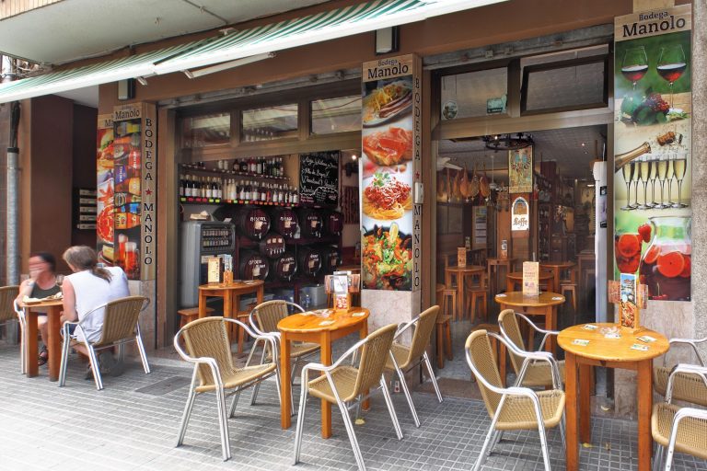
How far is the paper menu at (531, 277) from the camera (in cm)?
515.6
